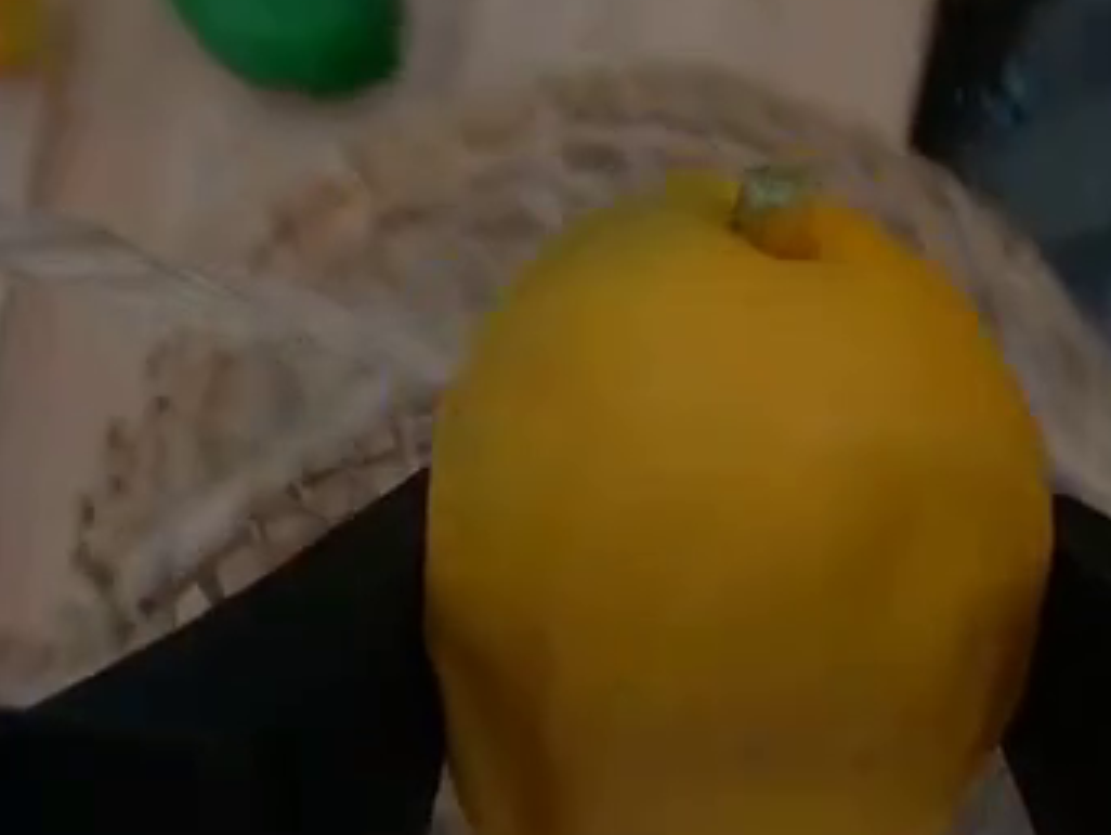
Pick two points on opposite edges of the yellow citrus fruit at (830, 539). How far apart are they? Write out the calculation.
Real size ≈ 5.0 cm
Endpoints: (427, 539), (1050, 539)
Size in pixels = 1050 - 427 = 623 px
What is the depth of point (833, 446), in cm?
7.8
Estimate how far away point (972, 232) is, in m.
0.258
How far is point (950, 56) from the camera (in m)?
0.465
